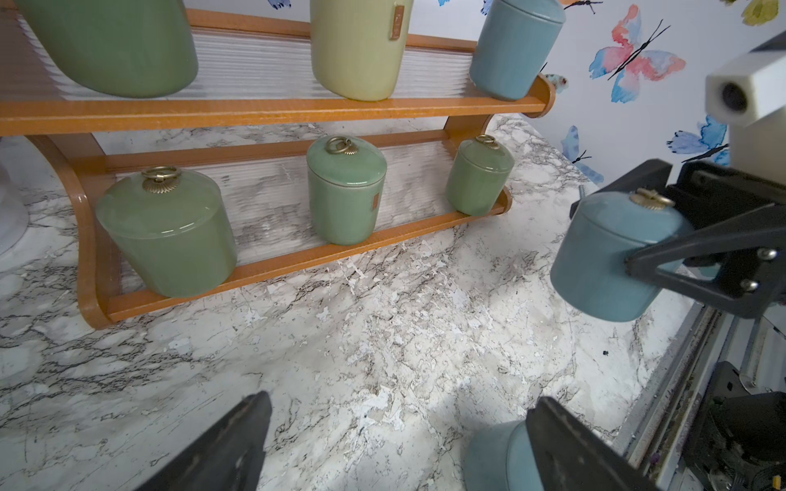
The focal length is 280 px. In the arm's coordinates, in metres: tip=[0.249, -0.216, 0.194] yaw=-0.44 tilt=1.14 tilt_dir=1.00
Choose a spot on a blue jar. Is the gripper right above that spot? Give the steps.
Blue jar: pixel (522, 26)
Where the gripper would land: (340, 446)
Error right in the image: about 0.111 m
Error up in the image: about 0.301 m
Image right, in the arm's axes = (cos(yaw), sin(yaw)) = (cos(-0.44), sin(-0.44)) = (0.905, -0.426)
Image up, in the arm's axes = (-sin(yaw), cos(yaw)) = (0.426, 0.905)
Move = error right * image right + error up * image up = 0.111 * (0.905, -0.426) + 0.301 * (0.426, 0.905) = (0.229, 0.225) m
Target = tip + move = (0.249, -0.216) + (0.229, 0.225) = (0.478, 0.009) m
Length of the move = sqrt(0.229^2 + 0.225^2) = 0.321 m
Lined up (within 0.02 m)? 0.321 >= 0.02, so no
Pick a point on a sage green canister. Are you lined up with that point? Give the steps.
Sage green canister: pixel (159, 212)
Where the gripper would land: (340, 446)
Error right in the image: about -0.151 m
Error up in the image: about 0.119 m
Image right, in the arm's axes = (cos(yaw), sin(yaw)) = (cos(-0.44), sin(-0.44)) = (0.905, -0.426)
Image up, in the arm's axes = (-sin(yaw), cos(yaw)) = (0.426, 0.905)
Move = error right * image right + error up * image up = -0.151 * (0.905, -0.426) + 0.119 * (0.426, 0.905) = (-0.086, 0.172) m
Target = tip + move = (0.249, -0.216) + (-0.086, 0.172) = (0.163, -0.044) m
Length of the move = sqrt((-0.086)^2 + 0.172^2) = 0.192 m
Lined up (within 0.02 m)? 0.192 >= 0.02, so no
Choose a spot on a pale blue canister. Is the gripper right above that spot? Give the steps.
Pale blue canister: pixel (500, 467)
Where the gripper would land: (340, 446)
Error right in the image: about 0.111 m
Error up in the image: about -0.014 m
Image right, in the arm's axes = (cos(yaw), sin(yaw)) = (cos(-0.44), sin(-0.44)) = (0.905, -0.426)
Image up, in the arm's axes = (-sin(yaw), cos(yaw)) = (0.426, 0.905)
Move = error right * image right + error up * image up = 0.111 * (0.905, -0.426) + (-0.014) * (0.426, 0.905) = (0.094, -0.060) m
Target = tip + move = (0.249, -0.216) + (0.094, -0.060) = (0.343, -0.276) m
Length of the move = sqrt(0.094^2 + (-0.060)^2) = 0.112 m
Lined up (within 0.02 m)? 0.112 >= 0.02, so no
